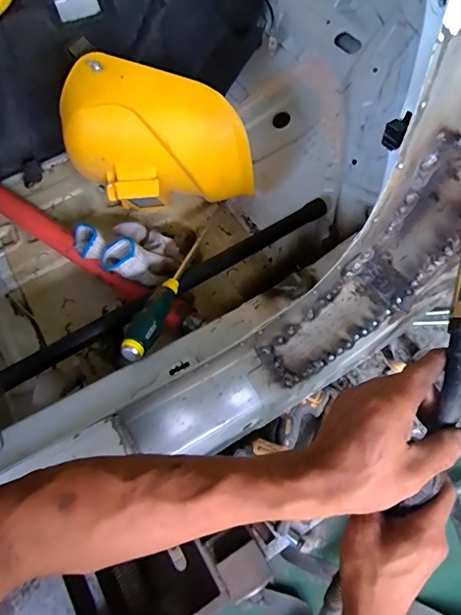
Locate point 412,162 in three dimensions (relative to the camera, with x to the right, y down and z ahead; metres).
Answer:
(0.155, -0.123, 0.361)

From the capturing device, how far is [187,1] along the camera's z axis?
726mm

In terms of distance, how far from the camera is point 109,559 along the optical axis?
33.2cm

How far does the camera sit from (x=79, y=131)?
58.9 cm

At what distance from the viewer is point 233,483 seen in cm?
31.1

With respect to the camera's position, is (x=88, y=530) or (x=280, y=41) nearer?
(x=88, y=530)

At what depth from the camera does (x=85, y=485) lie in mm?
318

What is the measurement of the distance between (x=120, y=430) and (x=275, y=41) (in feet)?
2.44

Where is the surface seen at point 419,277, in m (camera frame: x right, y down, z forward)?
(0.192, -0.030, 0.431)

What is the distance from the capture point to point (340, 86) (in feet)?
2.40

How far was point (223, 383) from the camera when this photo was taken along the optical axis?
48.5 centimetres

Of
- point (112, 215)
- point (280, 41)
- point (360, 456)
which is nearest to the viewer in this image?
point (360, 456)

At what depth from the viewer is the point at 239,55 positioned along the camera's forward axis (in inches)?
30.63

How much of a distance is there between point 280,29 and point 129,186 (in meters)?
0.47

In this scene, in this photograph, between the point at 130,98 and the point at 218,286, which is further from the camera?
the point at 218,286

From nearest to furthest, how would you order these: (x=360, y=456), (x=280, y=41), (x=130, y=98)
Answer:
(x=360, y=456), (x=130, y=98), (x=280, y=41)

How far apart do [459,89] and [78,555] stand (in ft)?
1.47

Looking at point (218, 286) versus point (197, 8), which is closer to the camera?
point (218, 286)

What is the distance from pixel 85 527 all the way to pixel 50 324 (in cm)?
42.3

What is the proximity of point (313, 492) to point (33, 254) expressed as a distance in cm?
60.8

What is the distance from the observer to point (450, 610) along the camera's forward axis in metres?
1.21

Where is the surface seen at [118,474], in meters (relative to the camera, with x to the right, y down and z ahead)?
(-0.085, 0.127, 0.324)

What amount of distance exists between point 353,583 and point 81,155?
0.60 m
